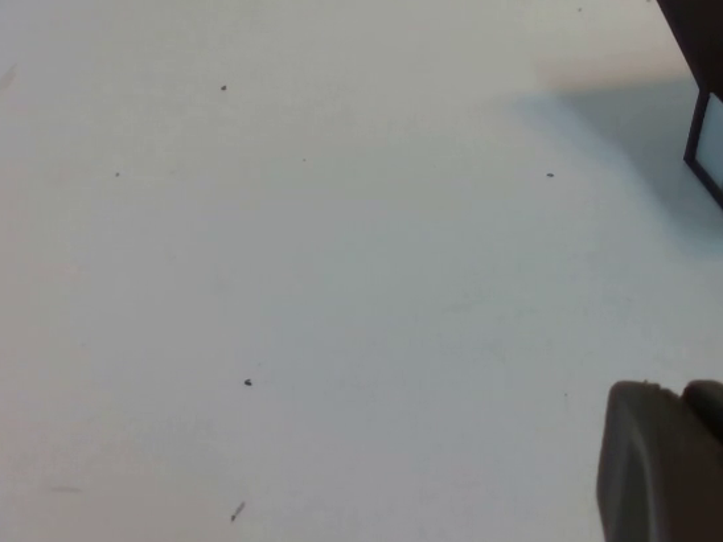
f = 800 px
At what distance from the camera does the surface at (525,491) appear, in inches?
9.9 in
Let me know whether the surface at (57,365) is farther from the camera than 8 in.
yep
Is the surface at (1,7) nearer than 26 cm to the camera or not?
nope
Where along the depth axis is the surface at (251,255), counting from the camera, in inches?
13.7 in
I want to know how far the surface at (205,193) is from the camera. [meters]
0.386 m
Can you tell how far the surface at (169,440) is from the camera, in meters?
0.280 m
